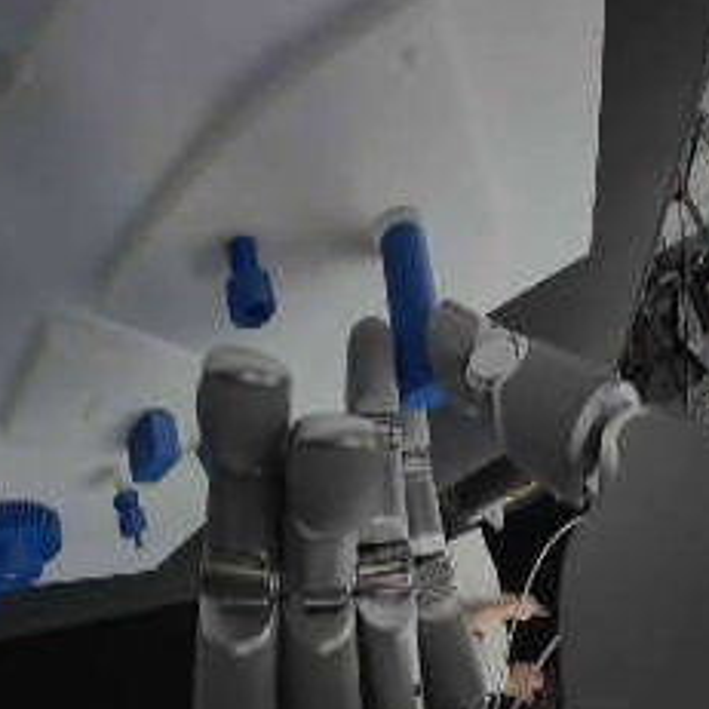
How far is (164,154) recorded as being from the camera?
10.2 cm

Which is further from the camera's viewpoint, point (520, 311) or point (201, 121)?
point (520, 311)

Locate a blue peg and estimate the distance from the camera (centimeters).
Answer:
[409,299], 13.3 centimeters

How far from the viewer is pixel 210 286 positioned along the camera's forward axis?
139 millimetres

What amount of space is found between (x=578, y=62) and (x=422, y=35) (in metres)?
0.057

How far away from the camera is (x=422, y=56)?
105 mm

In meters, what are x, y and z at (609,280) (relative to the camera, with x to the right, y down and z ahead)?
(0.176, -0.050, 0.257)

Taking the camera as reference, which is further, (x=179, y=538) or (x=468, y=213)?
(x=179, y=538)

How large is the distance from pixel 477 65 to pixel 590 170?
3.27 inches

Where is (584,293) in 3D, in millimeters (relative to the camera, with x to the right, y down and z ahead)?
(157, -41, 260)

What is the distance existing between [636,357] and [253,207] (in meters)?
1.206

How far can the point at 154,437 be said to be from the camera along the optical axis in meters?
0.163

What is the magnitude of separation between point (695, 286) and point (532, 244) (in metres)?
1.223

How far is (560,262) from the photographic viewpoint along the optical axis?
0.210 metres

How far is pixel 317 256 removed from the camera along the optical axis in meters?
0.150

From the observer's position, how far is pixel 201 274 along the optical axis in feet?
0.440

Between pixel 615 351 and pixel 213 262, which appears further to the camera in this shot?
pixel 615 351

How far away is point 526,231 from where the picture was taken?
181 mm
